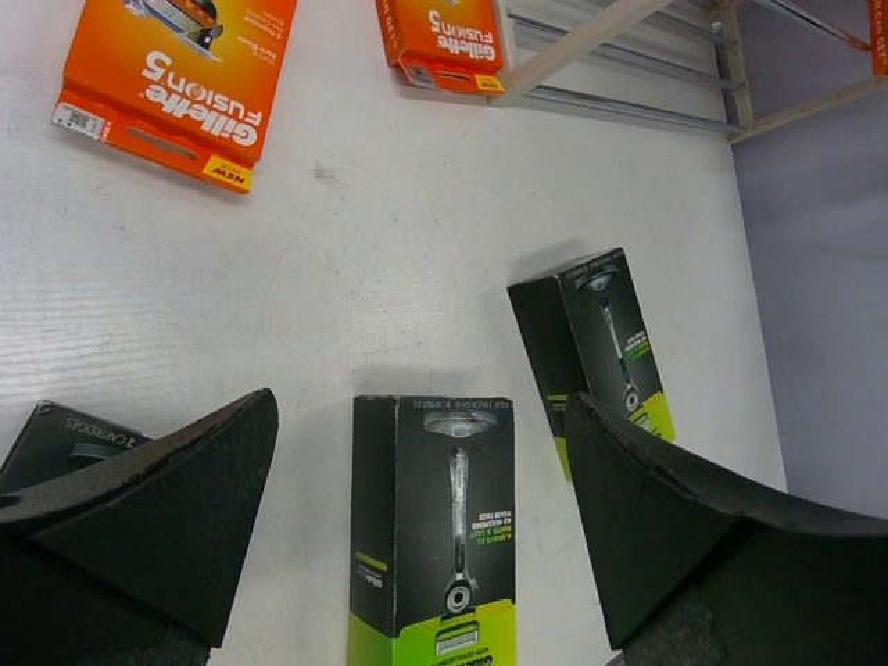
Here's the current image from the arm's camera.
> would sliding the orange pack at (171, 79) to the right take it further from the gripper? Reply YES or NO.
NO.
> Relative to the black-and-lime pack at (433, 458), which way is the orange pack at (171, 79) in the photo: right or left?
Left.
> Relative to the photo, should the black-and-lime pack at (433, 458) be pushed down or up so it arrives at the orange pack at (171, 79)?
Up.
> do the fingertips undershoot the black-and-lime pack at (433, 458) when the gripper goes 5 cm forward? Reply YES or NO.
YES.
